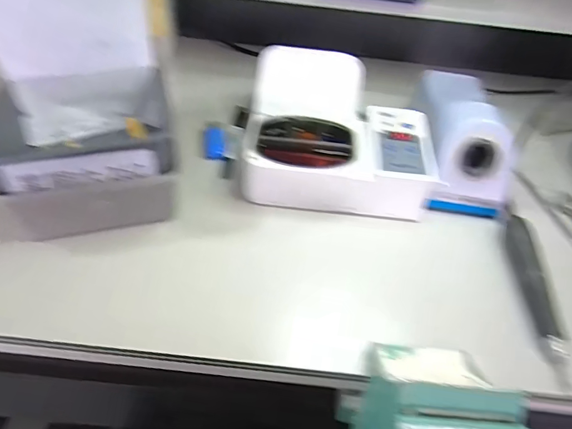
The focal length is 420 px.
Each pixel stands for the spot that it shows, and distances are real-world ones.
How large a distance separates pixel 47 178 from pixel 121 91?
0.167m

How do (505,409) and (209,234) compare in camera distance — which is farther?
(209,234)

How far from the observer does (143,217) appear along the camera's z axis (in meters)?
0.396

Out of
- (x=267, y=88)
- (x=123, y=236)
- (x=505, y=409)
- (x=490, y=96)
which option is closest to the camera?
(x=505, y=409)

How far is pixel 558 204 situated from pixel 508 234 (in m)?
0.103

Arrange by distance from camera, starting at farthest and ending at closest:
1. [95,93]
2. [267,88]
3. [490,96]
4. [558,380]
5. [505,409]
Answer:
[490,96], [267,88], [95,93], [558,380], [505,409]

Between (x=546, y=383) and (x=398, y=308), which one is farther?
(x=398, y=308)

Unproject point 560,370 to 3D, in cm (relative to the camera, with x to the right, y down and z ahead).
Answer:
(21.2, 12.1, 31.9)

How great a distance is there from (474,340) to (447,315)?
1.28 inches

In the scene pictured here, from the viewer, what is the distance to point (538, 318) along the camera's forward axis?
1.161 ft

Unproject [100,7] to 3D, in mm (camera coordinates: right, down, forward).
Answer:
(-193, -216, 435)

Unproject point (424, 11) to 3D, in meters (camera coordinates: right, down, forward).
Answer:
(0.188, -0.276, 0.562)

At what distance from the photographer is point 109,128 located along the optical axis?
0.470 m

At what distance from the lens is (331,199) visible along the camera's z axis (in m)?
0.443

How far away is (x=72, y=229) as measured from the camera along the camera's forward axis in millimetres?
384

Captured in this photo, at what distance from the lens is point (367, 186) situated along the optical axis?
0.431 metres

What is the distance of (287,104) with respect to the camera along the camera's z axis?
20.03 inches

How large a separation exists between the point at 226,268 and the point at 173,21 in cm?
40.3

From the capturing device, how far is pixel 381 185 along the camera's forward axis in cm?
42.7

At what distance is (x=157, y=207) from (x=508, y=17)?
51.0cm

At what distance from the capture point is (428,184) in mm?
415

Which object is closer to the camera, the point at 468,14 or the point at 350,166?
the point at 350,166

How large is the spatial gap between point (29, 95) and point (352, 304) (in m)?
0.396
